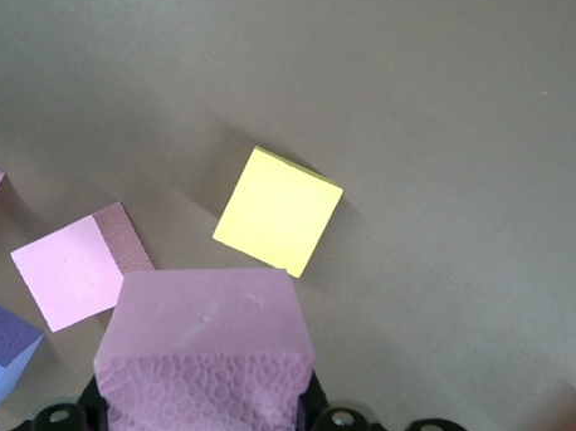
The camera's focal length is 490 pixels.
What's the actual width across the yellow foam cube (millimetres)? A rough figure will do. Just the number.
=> 59
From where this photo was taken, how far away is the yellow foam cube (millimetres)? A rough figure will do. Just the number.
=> 300
